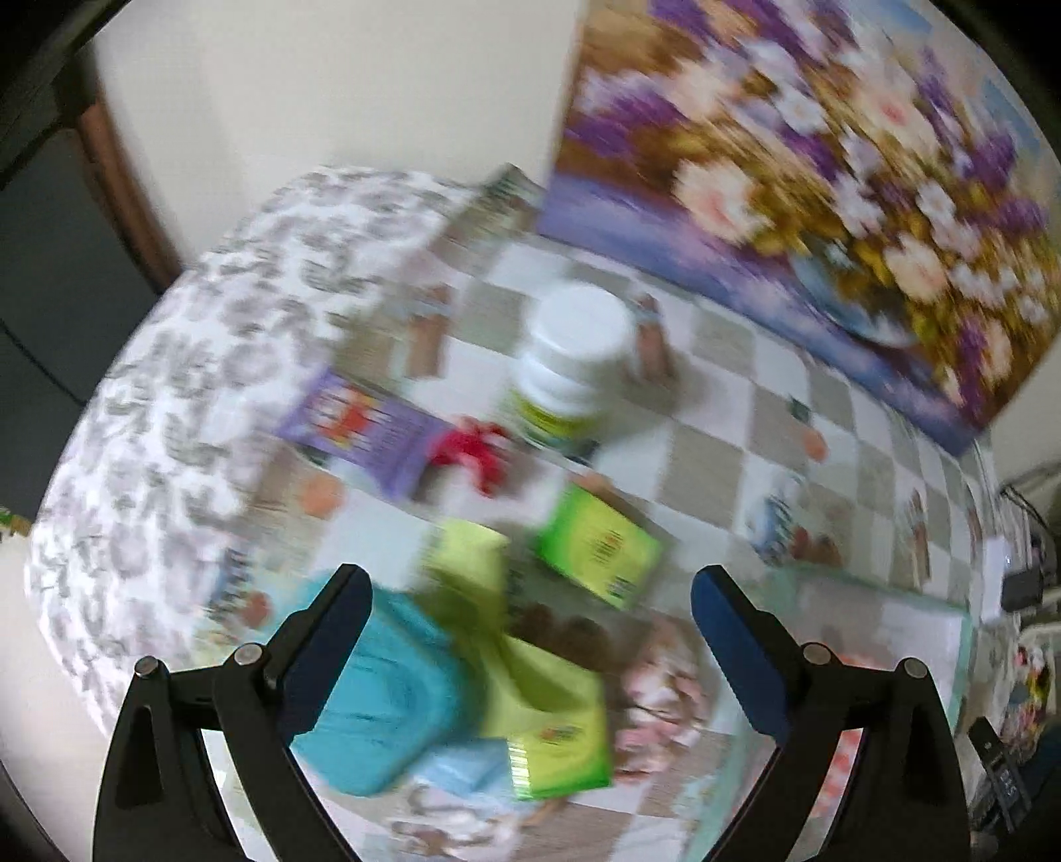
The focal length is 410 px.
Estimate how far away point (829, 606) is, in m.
0.228
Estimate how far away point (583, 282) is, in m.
0.337
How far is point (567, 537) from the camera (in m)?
0.221
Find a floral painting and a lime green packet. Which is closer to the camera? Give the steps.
Floral painting: at (749, 189), depth: about 25.0 cm
Lime green packet: at (595, 546), depth: about 22.0 cm
Compare the depths: 22.0 < 25.0
Closer: lime green packet
